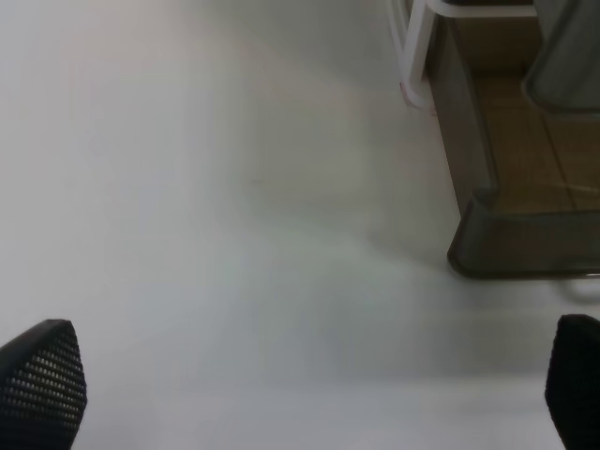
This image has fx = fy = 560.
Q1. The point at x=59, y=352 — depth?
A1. 11.1 centimeters

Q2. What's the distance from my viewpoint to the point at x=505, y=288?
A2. 26.5 centimeters

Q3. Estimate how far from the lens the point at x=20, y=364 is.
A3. 9.9 centimeters

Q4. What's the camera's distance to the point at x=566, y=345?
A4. 11.2 centimeters

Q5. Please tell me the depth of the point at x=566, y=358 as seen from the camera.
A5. 11.2 centimeters

